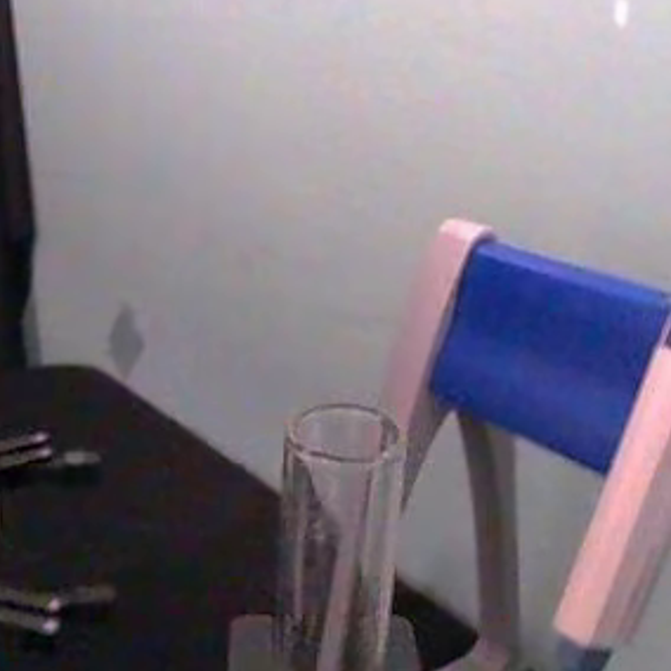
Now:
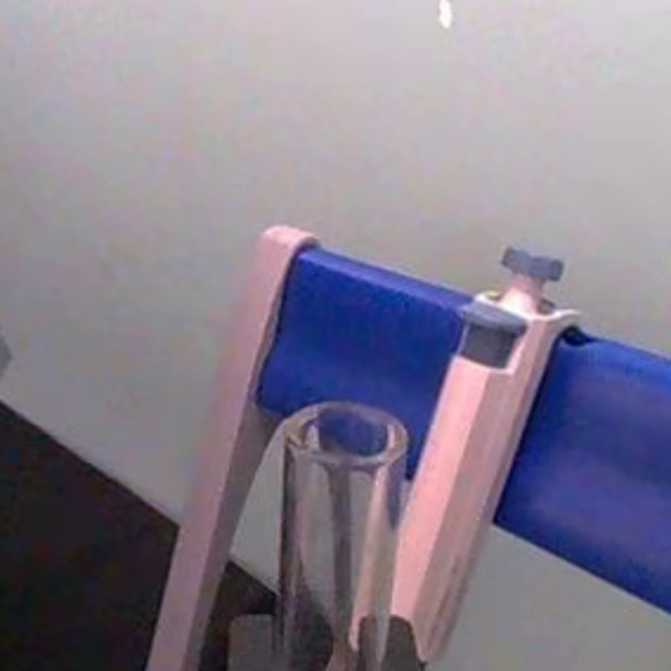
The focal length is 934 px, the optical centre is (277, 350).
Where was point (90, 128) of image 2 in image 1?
[239, 125]
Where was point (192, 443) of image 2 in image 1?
hidden
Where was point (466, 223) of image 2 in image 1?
[633, 219]
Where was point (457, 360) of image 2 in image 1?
[661, 351]
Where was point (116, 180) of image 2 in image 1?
[264, 175]
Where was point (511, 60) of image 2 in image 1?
out of view
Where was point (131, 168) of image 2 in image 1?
[279, 164]
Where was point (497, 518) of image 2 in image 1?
out of view
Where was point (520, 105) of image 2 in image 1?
out of view
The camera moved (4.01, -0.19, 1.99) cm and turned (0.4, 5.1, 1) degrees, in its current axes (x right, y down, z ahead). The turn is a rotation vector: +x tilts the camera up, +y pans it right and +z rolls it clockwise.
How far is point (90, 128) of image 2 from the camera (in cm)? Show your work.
In image 1: (239, 125)
Lens distortion: small
With the camera's turn undone = (239, 125) rotated by (-0.4, -5.1, -1) degrees = (151, 132)
Disparity in x = 151 - 90 = 61 px
Pixels from centre = 151 - 277 = -126 px
Depth = (focal length · move right - pixels from centre · move ahead) / disparity = (934 · 4.01 - (-126) · 1.99) / 61 = (3745.34 - (-250.74)) / 61 = 3996.08 / 61 = 65.5 cm
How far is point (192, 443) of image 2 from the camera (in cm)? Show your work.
In image 1: hidden, so can't triangulate
Depth ≈ 65.5 cm
